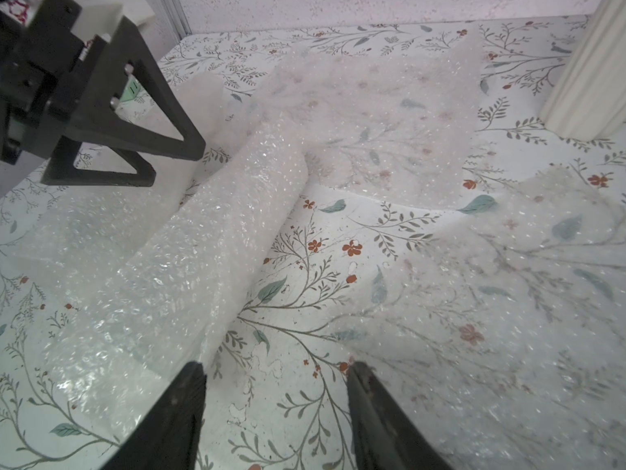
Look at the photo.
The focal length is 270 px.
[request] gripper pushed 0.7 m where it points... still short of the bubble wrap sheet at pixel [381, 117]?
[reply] No
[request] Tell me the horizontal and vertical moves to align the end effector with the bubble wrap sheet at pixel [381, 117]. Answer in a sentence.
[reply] Shift it 0.13 m right and 0.04 m up.
